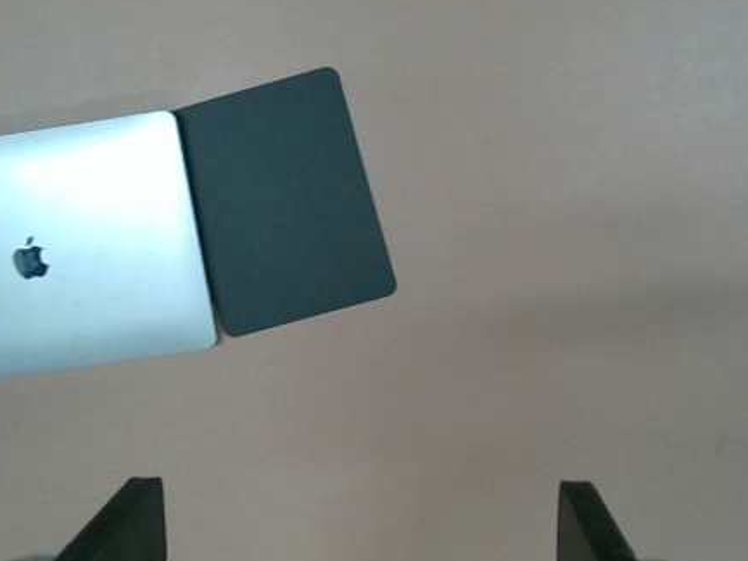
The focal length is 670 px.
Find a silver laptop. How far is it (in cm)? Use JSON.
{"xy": [30, 251], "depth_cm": 58.1}
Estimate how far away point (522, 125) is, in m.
0.585
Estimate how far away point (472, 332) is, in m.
0.609
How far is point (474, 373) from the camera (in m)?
0.615
